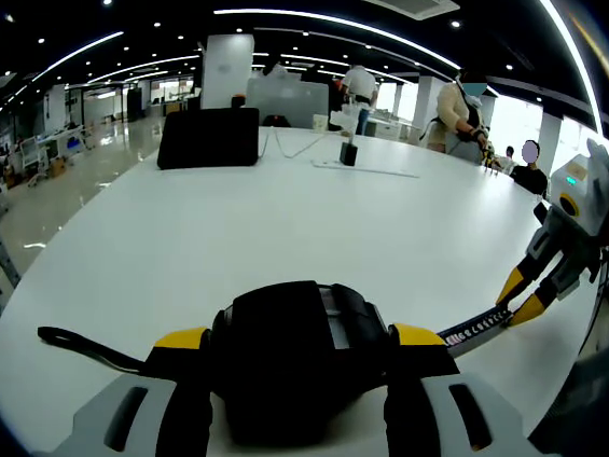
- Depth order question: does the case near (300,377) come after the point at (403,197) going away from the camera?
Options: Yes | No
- No
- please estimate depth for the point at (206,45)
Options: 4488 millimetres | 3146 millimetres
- 3146 millimetres
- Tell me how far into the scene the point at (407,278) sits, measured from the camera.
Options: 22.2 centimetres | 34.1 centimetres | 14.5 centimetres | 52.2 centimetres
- 22.2 centimetres
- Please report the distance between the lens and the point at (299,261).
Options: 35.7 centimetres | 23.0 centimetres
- 23.0 centimetres
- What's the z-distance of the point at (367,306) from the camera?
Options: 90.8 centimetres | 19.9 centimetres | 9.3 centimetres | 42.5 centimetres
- 9.3 centimetres
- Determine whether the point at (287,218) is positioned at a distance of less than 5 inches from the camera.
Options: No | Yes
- No
